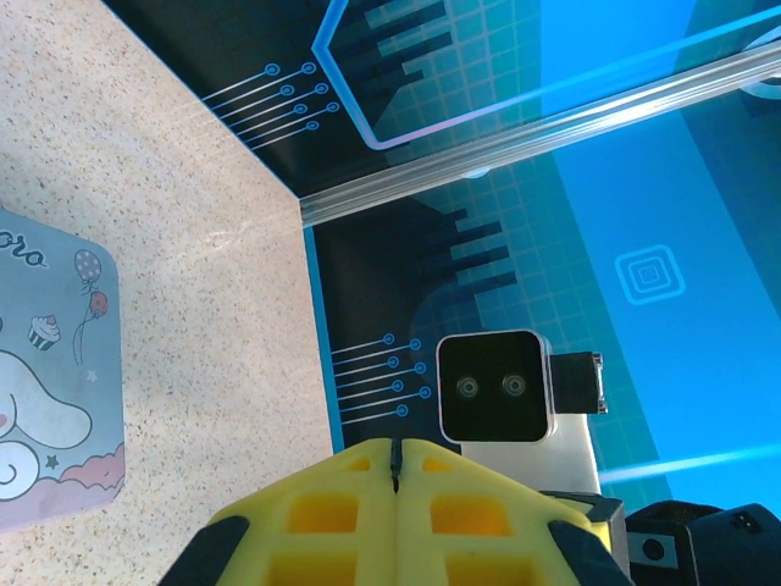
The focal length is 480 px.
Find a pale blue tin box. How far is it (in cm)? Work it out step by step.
Position in the image: (49, 391)
Opposite edges: (62, 232), (62, 515)
Size in pixels = 515 − 232 = 283 px
True size ≈ 12.6 cm
Distance = focal length × true size / size in pixels = 480 × 12.6 / 283 = 21.4 cm
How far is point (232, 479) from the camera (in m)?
0.422
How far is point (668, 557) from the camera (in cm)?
14.5
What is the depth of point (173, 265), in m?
0.423
